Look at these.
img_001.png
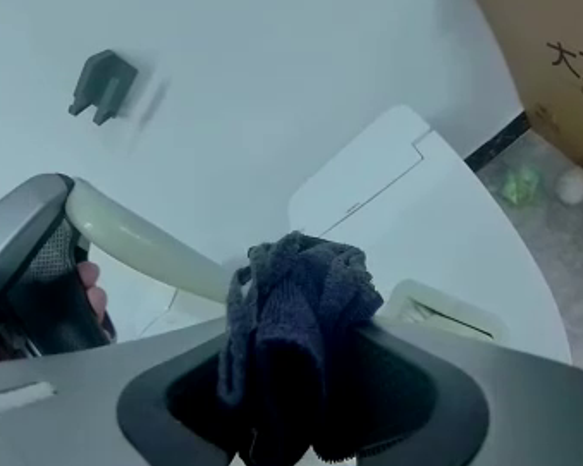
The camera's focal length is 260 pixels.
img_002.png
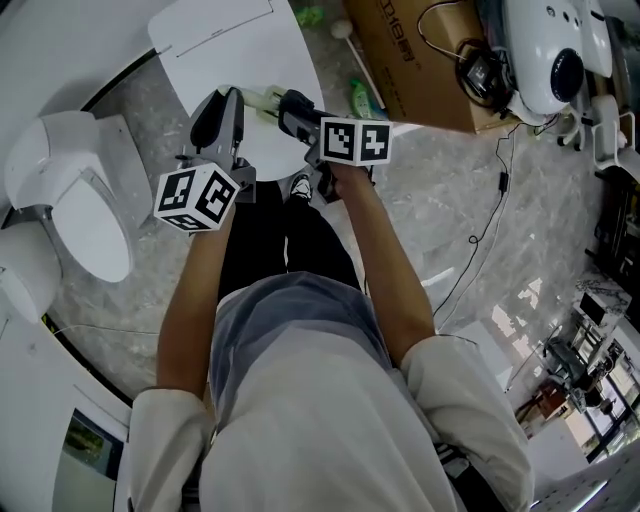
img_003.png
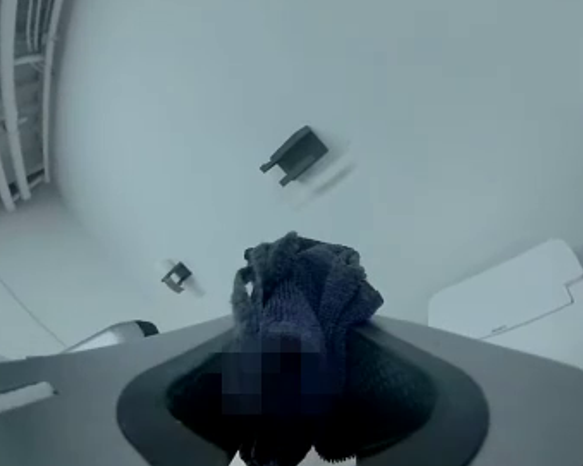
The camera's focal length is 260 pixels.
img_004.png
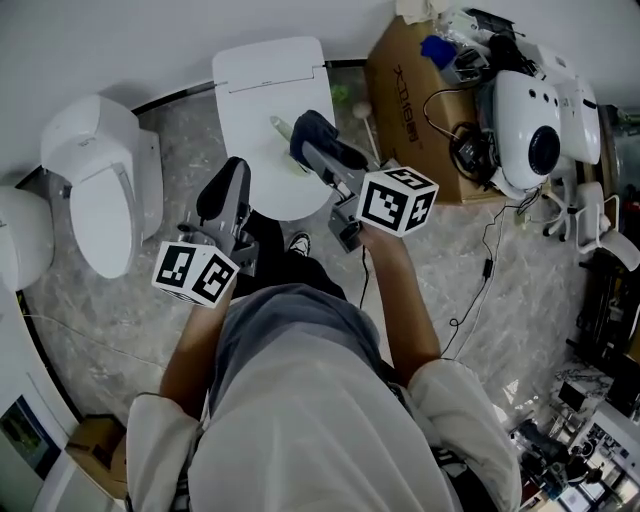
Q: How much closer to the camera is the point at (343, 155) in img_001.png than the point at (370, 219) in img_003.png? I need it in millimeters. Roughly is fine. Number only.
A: 182
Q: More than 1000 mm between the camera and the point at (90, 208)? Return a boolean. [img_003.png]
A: true
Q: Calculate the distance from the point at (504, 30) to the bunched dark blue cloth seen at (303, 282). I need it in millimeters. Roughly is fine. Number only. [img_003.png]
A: 706
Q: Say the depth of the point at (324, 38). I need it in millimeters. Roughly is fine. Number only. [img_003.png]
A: 550
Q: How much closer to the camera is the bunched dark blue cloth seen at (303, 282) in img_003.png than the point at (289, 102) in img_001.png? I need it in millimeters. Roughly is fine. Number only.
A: 525
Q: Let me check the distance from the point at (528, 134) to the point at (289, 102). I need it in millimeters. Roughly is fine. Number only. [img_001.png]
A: 852
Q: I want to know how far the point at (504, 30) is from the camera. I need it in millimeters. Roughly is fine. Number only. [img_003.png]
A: 359
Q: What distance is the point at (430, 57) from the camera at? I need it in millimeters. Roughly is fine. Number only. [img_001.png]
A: 522
